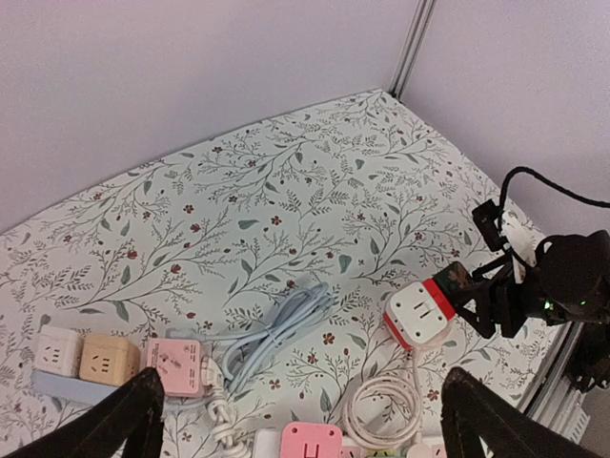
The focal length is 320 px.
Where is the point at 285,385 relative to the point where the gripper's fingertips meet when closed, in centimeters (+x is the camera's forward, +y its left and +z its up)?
(27.5, 2.1, -14.7)

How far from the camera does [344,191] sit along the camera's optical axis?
0.569m

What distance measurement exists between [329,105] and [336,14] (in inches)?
8.77

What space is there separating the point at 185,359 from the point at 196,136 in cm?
41.9

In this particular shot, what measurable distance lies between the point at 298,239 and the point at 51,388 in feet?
1.322

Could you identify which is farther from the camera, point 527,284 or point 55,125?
point 55,125

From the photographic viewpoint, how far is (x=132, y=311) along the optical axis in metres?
0.389

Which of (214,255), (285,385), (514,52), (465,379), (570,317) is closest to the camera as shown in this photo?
(465,379)

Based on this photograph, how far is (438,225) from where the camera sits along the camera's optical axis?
21.89 inches

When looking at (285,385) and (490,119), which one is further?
(490,119)

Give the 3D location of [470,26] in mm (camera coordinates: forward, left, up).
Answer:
(591, -392, 460)

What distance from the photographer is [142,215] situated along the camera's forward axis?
481 mm

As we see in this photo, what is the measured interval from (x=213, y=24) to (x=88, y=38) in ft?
0.631

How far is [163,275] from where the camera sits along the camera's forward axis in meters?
0.428

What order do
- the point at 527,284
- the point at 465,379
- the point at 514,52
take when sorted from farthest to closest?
1. the point at 514,52
2. the point at 527,284
3. the point at 465,379

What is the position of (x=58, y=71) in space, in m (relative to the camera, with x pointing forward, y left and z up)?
(0.323, 0.331, 0.208)

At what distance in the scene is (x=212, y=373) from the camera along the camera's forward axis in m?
0.322

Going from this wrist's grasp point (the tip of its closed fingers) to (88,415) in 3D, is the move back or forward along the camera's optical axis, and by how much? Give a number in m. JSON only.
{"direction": "back", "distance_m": 0.033}

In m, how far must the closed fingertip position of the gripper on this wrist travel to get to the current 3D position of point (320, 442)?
0.268

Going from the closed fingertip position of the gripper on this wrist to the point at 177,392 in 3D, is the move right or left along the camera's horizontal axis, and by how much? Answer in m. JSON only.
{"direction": "left", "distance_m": 0.130}

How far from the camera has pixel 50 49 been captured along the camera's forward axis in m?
0.293

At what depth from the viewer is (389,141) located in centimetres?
67.9

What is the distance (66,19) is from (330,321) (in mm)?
537

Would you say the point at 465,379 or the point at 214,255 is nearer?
the point at 465,379

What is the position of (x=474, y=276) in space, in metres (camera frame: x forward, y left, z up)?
(0.402, -0.237, -0.071)

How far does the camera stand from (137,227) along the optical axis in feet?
1.529

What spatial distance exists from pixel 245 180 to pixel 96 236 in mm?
268
